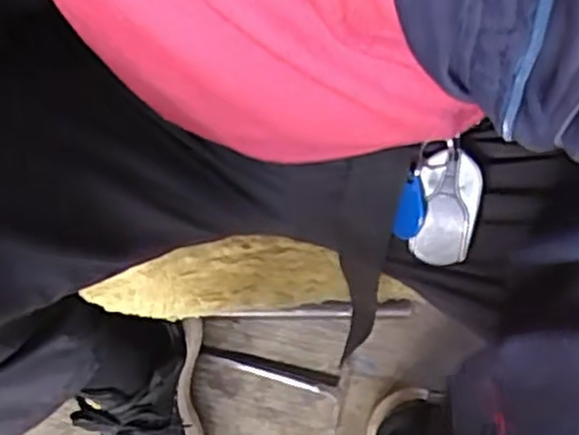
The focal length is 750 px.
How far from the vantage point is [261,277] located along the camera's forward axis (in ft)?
1.771

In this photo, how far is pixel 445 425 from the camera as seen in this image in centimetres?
33.3

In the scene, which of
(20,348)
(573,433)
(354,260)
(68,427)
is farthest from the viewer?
(68,427)

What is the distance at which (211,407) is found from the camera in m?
0.751

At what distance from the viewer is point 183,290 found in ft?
1.808

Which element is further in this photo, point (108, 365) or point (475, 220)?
point (108, 365)

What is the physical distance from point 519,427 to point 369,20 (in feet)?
0.549

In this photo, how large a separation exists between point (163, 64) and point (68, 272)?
0.171 metres

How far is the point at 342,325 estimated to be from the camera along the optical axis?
75.1 centimetres

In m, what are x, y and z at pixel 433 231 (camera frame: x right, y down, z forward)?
(0.080, 0.008, 0.418)

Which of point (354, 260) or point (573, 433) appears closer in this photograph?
point (573, 433)

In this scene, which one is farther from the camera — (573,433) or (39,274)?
(39,274)

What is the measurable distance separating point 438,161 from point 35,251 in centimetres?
22.6

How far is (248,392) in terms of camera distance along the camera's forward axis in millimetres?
759

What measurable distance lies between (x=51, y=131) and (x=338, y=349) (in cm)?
42.6

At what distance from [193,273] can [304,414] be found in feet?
0.879

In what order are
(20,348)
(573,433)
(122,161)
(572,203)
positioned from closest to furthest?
(573,433)
(572,203)
(122,161)
(20,348)

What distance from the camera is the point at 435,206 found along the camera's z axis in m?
0.412

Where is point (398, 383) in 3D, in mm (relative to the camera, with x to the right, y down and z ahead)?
(107, 163, 741)

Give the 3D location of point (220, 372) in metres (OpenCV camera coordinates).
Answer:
(-0.069, 0.157, 0.762)

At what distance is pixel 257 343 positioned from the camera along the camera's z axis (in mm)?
765

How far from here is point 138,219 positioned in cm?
44.3

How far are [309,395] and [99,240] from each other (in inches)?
14.85
